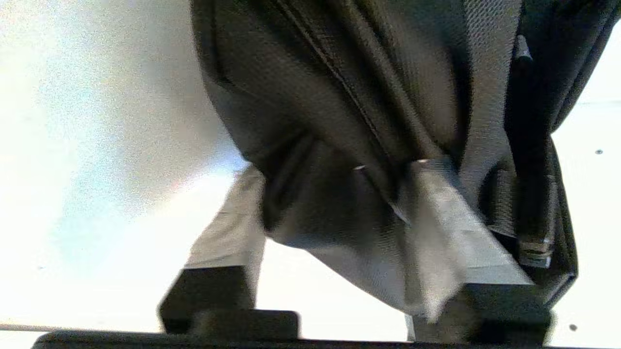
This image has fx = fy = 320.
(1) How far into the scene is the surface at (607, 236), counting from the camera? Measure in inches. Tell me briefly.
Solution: The surface at (607, 236) has a depth from the camera of 20.5 inches.
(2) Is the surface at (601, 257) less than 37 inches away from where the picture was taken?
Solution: Yes.
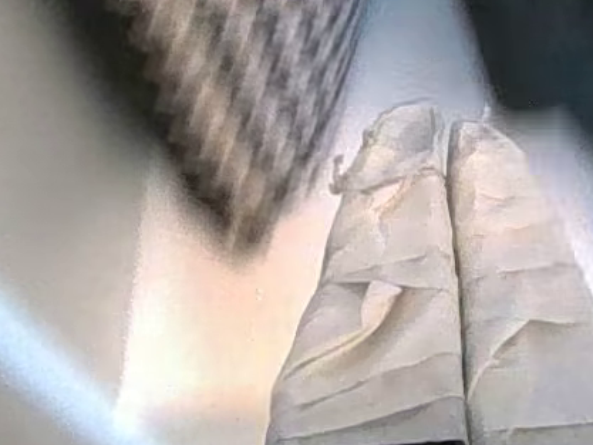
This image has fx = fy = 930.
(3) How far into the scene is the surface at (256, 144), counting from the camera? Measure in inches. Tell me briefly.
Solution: The surface at (256, 144) has a depth from the camera of 15.8 inches.
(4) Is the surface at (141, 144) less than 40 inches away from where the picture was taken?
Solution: Yes.
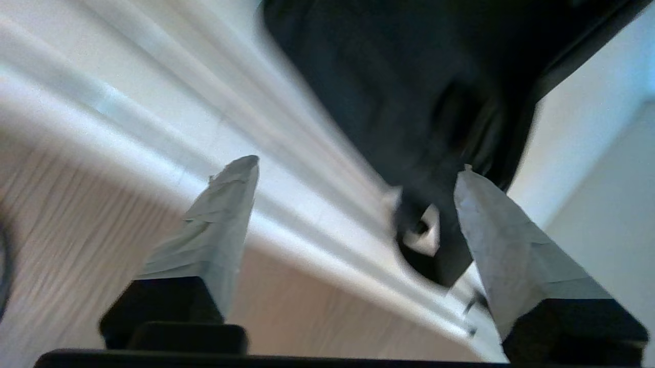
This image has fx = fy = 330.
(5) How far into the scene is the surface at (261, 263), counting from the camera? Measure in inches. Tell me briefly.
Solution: The surface at (261, 263) has a depth from the camera of 16.5 inches.
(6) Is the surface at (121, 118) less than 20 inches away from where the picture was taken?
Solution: Yes.
